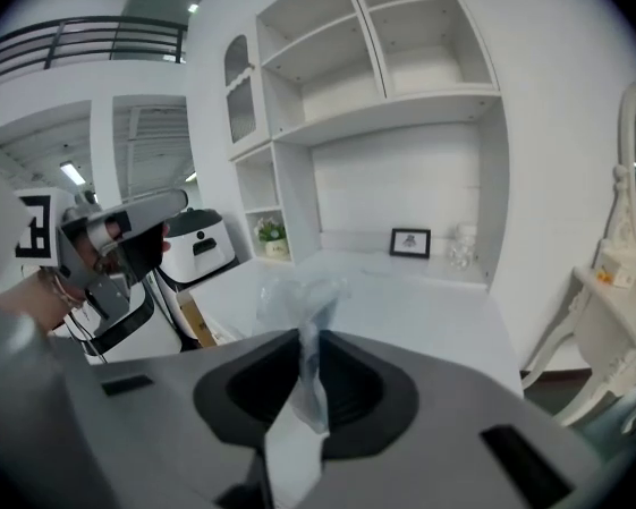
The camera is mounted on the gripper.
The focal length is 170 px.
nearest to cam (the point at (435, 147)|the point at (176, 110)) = the point at (435, 147)
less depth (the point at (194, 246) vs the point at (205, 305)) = the point at (205, 305)
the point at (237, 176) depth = 70.5 cm
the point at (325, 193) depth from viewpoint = 78.1 cm
